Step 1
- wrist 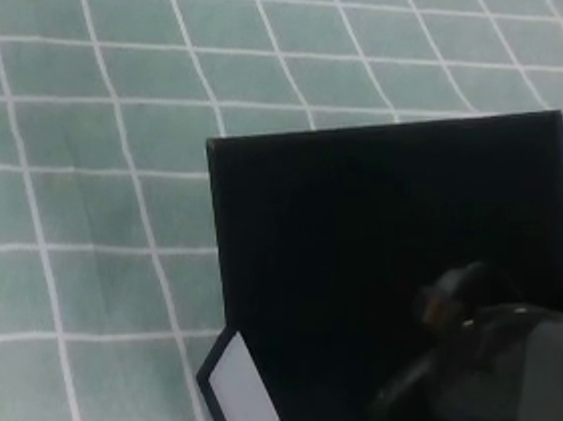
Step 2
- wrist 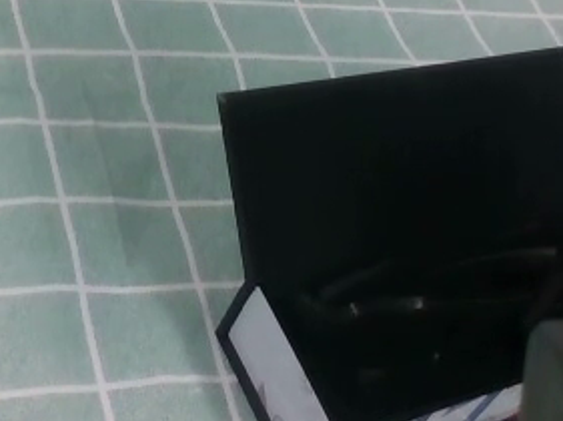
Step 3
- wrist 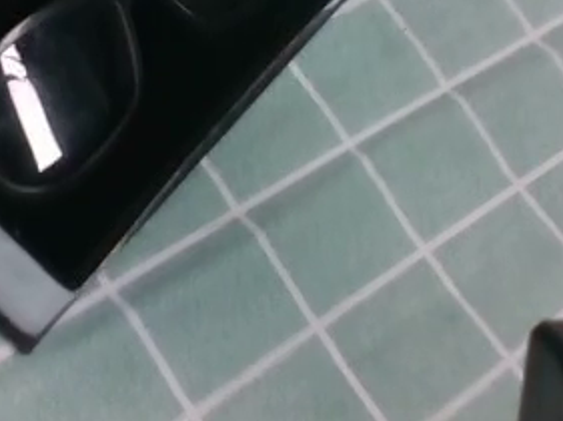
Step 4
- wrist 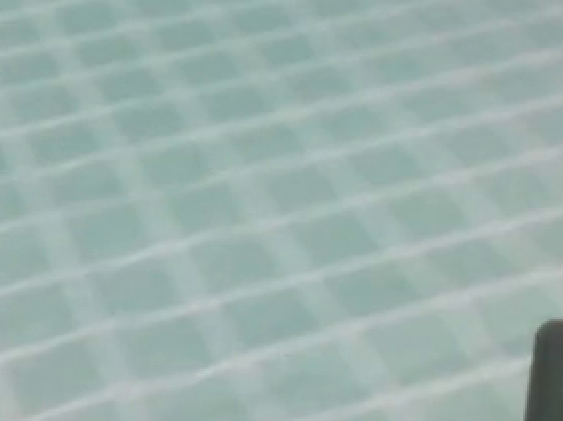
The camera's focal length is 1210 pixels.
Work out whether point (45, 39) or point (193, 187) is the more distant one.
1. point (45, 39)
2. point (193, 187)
1

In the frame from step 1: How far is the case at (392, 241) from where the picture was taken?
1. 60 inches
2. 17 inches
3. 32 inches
2

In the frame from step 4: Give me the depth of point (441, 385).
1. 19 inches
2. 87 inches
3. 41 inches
1

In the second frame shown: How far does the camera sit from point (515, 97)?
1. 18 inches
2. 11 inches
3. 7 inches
1

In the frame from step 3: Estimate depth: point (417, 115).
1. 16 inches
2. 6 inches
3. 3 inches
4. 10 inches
1

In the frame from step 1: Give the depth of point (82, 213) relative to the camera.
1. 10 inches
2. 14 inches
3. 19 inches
3

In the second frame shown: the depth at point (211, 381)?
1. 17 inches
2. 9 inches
1

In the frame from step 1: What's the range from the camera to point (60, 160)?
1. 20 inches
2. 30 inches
1

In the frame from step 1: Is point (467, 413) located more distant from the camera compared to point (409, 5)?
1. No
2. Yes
1

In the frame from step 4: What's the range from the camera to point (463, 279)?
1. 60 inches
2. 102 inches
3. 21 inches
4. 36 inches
3

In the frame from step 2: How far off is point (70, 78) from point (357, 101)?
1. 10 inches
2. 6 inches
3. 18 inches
2

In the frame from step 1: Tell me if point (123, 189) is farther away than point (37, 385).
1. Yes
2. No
1

